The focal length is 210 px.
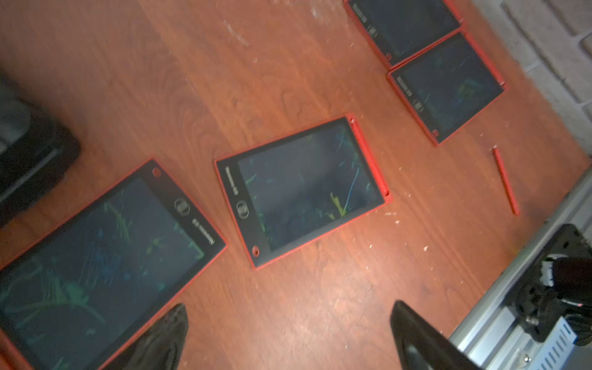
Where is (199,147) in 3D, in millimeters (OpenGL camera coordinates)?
(-122, 53, -274)

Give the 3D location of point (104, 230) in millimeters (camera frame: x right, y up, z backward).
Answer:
(-214, -42, -237)

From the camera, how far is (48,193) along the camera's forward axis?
23.8 cm

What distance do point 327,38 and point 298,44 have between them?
0.054 meters

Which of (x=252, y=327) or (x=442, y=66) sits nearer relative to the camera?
(x=252, y=327)

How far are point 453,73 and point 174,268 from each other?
531 mm

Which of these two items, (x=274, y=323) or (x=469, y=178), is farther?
(x=469, y=178)

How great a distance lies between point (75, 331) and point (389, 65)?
537mm

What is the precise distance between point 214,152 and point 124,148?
0.354ft

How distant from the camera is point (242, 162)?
0.916 feet

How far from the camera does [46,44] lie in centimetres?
26.4

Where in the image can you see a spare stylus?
(505, 181)

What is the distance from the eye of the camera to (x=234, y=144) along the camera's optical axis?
28.3 cm

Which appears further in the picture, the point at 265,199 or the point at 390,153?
the point at 390,153

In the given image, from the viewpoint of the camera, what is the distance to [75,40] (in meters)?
0.272

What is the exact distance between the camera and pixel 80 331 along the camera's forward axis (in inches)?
8.54

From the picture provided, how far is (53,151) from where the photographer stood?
21.1 centimetres

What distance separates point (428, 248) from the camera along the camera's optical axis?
0.304 meters
